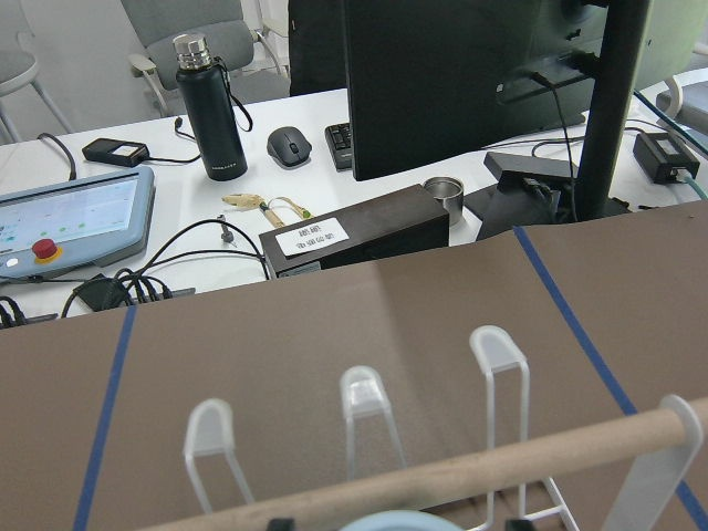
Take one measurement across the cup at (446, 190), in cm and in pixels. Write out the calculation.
Physical span ≈ 6.2 cm
Opposite edges: (437, 177), (462, 213)
Span in pixels = √((462 - 437)² + (213 - 177)²) = 44 px
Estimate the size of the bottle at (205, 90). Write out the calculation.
Physical span ≈ 22.7 cm
Opposite edges: (187, 34), (234, 177)
Span in pixels = √((234 - 187)² + (177 - 34)²) = 151 px
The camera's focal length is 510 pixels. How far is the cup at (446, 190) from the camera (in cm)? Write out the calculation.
Depth = focal length · physical span / span in pixels = 510 · 6.2 / 44 = 71.9 cm
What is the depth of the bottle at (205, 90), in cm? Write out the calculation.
Depth = focal length · physical span / span in pixels = 510 · 22.7 / 151 = 76.7 cm
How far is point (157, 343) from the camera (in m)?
0.470
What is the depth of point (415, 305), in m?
0.473
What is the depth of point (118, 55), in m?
2.105
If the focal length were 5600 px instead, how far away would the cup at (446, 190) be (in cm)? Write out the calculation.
Depth = focal length · physical span / span in pixels = 5600 · 6.2 / 44 = 789.1 cm
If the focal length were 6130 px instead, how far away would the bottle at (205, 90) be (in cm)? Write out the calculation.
Depth = focal length · physical span / span in pixels = 6130 · 22.7 / 151 = 921.5 cm
